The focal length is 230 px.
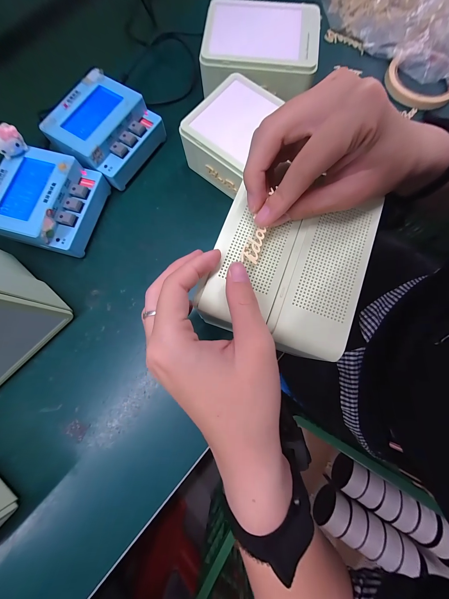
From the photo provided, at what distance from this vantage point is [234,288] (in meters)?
0.139

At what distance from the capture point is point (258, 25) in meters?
0.309

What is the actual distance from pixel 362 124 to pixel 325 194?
0.038 meters

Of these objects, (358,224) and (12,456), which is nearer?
(358,224)

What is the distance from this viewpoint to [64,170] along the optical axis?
0.246 meters

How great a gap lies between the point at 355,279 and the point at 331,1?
1.632 feet

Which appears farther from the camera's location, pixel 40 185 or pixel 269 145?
pixel 40 185

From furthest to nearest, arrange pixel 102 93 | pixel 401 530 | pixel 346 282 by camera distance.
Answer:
pixel 401 530
pixel 102 93
pixel 346 282

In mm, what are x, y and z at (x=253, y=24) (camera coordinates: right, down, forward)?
(39, -372, 308)

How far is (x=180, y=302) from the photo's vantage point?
0.415 ft

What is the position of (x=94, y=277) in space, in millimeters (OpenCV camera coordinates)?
(-154, -26, 269)

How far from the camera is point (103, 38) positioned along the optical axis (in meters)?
0.469

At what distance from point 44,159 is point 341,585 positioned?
0.480 meters

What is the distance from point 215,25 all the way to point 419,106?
0.300 metres

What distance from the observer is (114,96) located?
0.271m

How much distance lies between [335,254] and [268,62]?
0.263 m

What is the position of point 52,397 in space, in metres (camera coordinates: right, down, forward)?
(-0.184, 0.105, 0.243)

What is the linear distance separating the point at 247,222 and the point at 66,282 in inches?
9.09

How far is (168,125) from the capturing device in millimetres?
305

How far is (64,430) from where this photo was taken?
236 mm

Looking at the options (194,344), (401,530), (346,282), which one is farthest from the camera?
(401,530)

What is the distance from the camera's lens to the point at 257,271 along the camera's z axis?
0.532ft

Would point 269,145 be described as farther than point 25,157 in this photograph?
No
